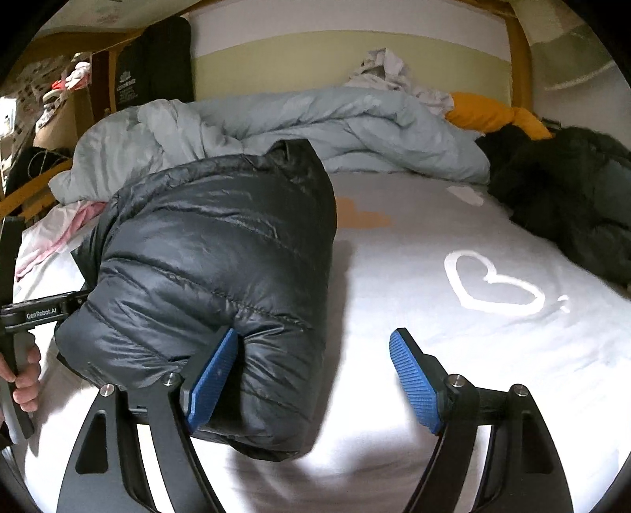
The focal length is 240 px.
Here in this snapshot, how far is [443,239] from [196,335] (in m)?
0.320

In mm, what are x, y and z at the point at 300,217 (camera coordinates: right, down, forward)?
(-9, -30, 146)

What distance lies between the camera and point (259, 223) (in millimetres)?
126

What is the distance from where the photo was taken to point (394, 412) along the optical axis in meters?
0.131

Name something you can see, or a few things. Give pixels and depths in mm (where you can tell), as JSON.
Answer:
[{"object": "dark coat", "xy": [563, 197]}, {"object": "jacket", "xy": [221, 268], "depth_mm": 109}, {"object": "orange garment", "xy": [493, 115], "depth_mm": 549}]

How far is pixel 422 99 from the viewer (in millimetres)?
620

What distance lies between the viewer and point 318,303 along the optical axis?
13.6cm

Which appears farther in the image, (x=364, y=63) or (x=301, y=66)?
(x=301, y=66)

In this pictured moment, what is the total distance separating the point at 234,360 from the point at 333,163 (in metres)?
0.573

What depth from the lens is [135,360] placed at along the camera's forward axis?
85 millimetres

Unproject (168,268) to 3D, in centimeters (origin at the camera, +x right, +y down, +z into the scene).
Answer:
(-7.0, 0.1, 10.1)

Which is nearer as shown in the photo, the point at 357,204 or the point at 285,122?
the point at 357,204

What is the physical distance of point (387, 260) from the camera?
10.81 inches

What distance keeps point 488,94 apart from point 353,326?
115.3cm

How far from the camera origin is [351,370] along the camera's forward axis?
0.534 feet

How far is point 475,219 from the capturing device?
360mm

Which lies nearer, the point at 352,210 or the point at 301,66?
the point at 352,210

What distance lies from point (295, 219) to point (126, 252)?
0.332 feet
